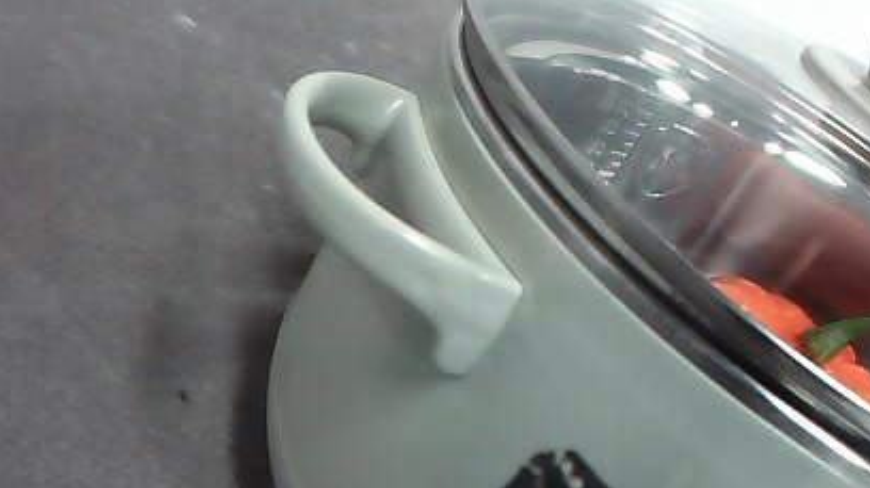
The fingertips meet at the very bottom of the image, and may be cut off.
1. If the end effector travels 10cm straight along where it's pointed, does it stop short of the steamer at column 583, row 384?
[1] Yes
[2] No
2
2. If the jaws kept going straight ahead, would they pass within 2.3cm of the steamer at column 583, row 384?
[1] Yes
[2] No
1
